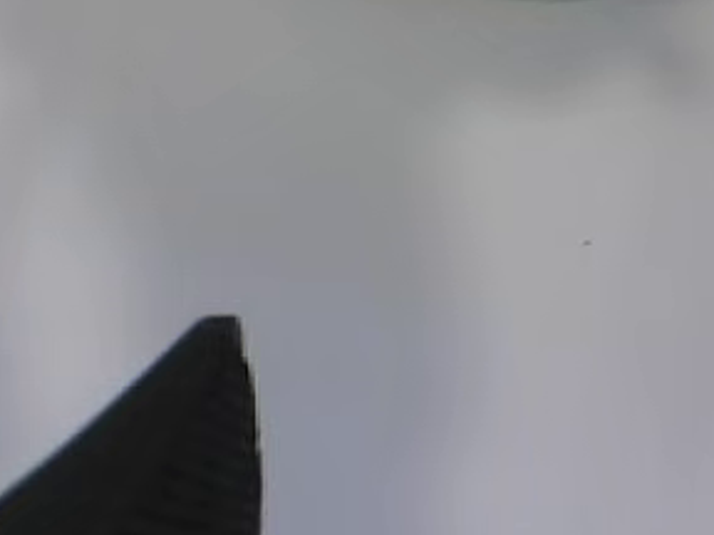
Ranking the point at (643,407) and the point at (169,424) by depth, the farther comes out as the point at (643,407).
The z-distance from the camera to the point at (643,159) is 0.304 m.
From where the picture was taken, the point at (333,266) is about 0.294 m away.
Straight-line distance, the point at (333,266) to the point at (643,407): 0.086 m.
